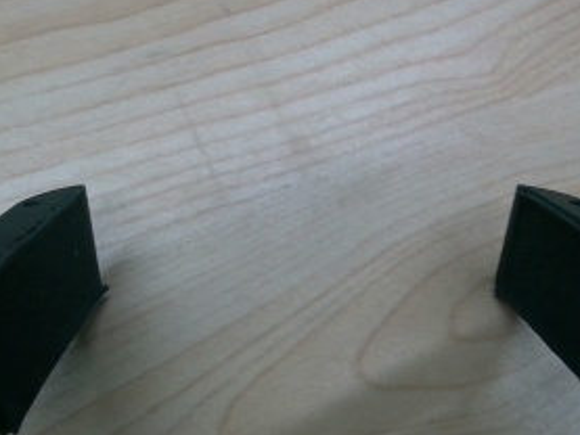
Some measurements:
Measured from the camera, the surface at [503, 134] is 117 mm away.
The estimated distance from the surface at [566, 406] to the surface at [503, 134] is 64 mm.
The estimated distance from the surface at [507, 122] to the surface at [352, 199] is 47 mm.
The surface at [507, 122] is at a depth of 119 mm.
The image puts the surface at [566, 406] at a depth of 91 mm.
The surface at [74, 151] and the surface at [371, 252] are 75 mm apart.
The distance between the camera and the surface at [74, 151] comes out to 109 mm.
